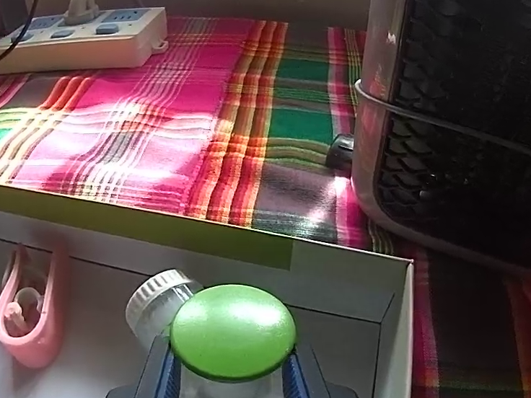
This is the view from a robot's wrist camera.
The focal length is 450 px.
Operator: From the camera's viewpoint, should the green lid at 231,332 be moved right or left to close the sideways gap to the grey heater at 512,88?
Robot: right
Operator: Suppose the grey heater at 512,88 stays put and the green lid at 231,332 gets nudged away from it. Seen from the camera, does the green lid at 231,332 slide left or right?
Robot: left
